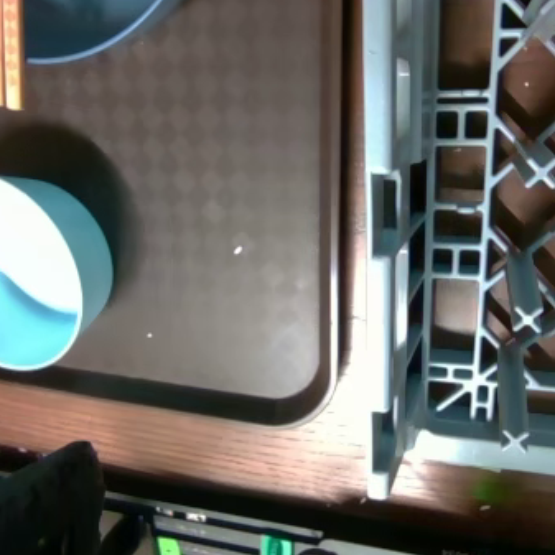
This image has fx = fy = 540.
Align with the light-blue bowl seen at (9, 249): left or right?
left
Would the hand remain short of the light-blue bowl seen at (9, 249) following a 60 centimetres forward move along its axis? Return a boolean.
false
Would moving the gripper 20 centimetres in its pointing direction leave it still before the grey lattice rack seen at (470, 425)? Return a boolean.
false
Lateral shift needed to align the end effector with the grey lattice rack?
right by 6.6 centimetres
